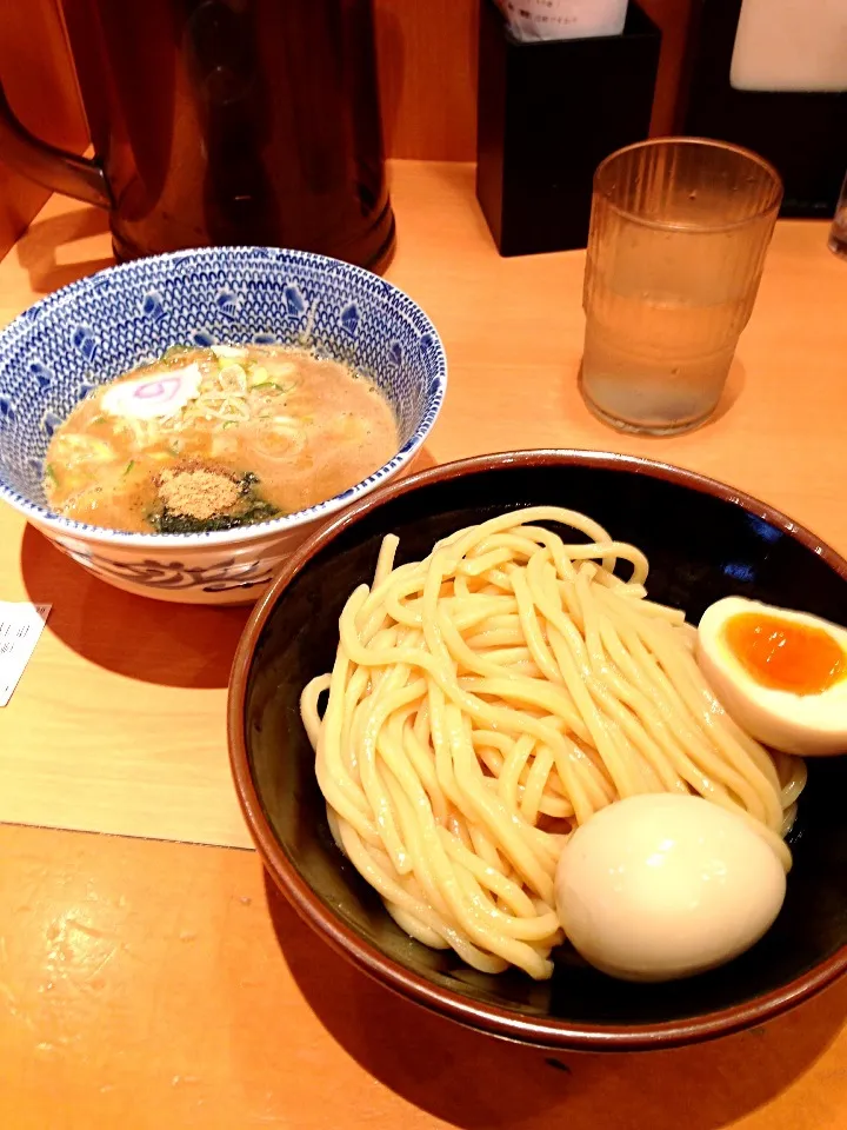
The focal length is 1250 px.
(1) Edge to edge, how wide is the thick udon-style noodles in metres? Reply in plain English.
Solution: Just about 0.117 m.
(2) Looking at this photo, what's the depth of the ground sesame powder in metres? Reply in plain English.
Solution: Somewhere near 0.408 m.
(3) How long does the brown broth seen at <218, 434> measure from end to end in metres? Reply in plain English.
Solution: I'd put the brown broth seen at <218, 434> at 0.119 m.
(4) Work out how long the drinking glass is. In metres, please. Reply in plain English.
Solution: I make the drinking glass about 0.108 m.
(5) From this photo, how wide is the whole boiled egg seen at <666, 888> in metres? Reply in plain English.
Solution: 0.043 m, roughly.
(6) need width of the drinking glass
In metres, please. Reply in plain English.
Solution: Somewhere near 0.062 m.
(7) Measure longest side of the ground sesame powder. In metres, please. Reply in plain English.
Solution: Maybe 0.026 m.
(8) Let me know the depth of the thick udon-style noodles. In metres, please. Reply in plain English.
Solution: It's roughly 0.336 m from the lens.
